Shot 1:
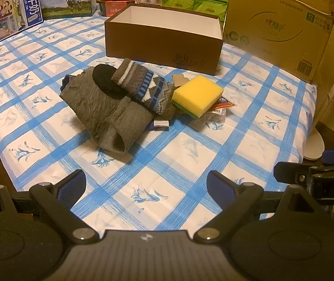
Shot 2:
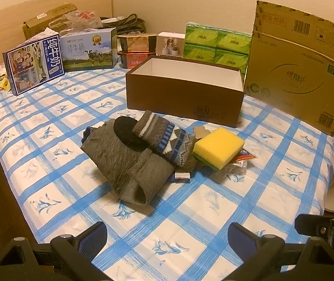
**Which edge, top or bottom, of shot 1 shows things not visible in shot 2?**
Bottom

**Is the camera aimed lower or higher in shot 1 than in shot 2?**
Lower

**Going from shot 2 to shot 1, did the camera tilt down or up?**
Down

